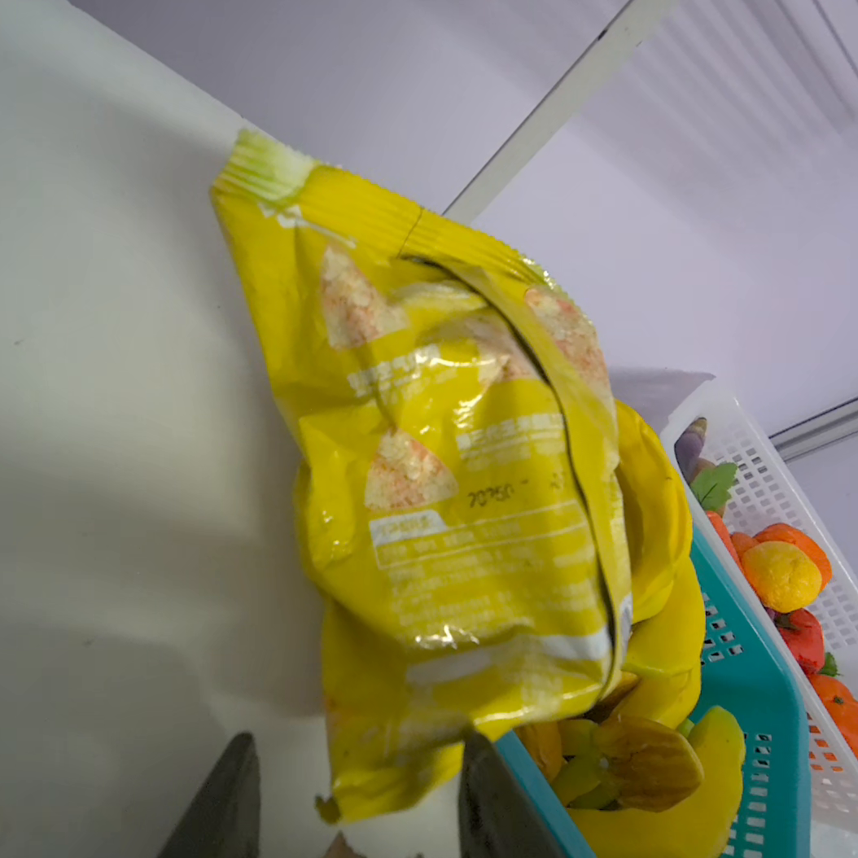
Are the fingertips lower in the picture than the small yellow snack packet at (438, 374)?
yes
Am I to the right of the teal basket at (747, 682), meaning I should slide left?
no
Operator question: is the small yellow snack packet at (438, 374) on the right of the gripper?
yes
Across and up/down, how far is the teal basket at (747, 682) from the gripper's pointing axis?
28 centimetres right, 23 centimetres down
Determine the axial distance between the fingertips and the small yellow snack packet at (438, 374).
4 centimetres
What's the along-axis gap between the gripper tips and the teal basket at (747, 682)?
22 centimetres
